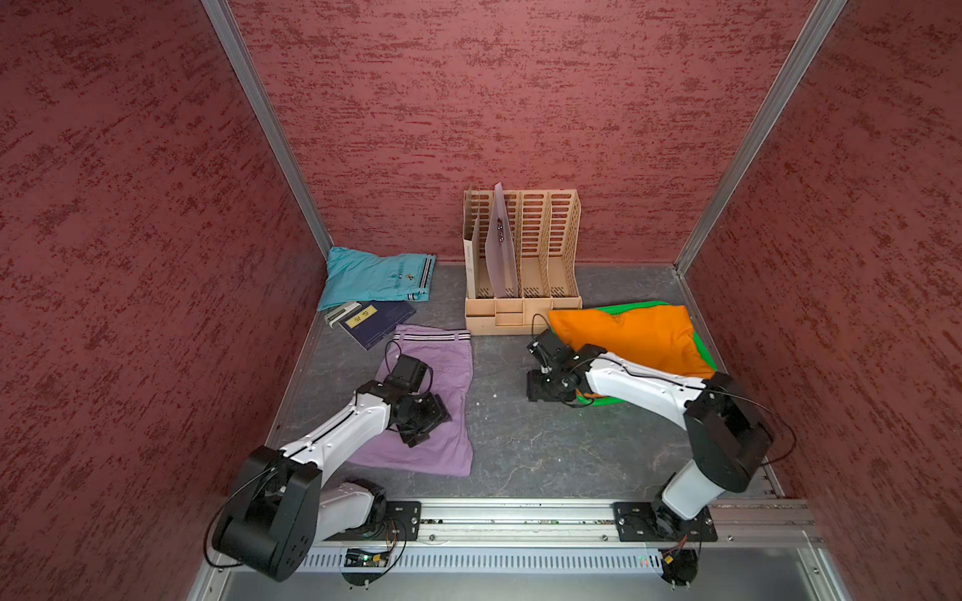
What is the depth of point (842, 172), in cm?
70.2
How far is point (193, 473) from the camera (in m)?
0.682
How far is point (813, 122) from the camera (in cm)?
76.6
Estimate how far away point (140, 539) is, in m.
0.583
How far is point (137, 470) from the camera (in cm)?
57.5
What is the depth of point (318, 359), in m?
1.011
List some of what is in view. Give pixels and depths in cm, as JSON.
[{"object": "folded teal shirt", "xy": [352, 276], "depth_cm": 115.5}, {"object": "cardboard sheet in organizer", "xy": [471, 249], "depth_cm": 87.3}, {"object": "lilac paper folder", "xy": [502, 276], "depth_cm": 119.1}]
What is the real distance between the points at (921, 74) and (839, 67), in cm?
16.5
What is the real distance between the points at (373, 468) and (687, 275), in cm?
114.1
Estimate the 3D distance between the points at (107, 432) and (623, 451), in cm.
94.6
